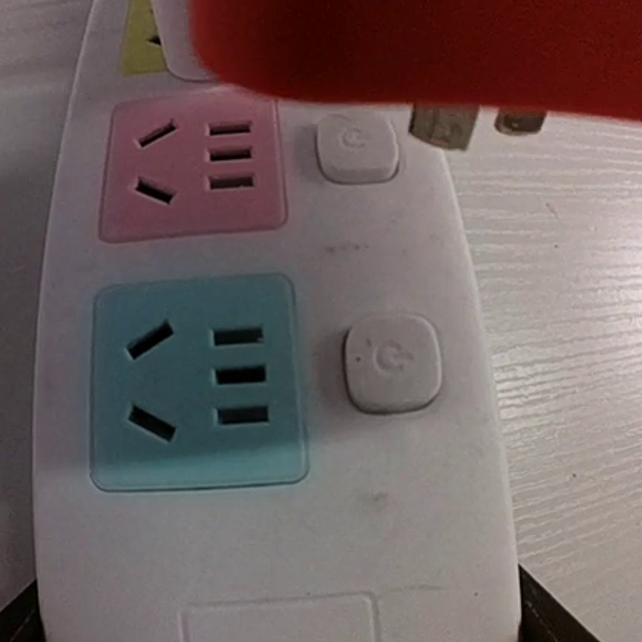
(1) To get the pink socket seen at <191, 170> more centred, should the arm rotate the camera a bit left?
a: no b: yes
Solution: b
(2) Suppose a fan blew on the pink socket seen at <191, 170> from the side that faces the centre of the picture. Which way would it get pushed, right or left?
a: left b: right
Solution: a
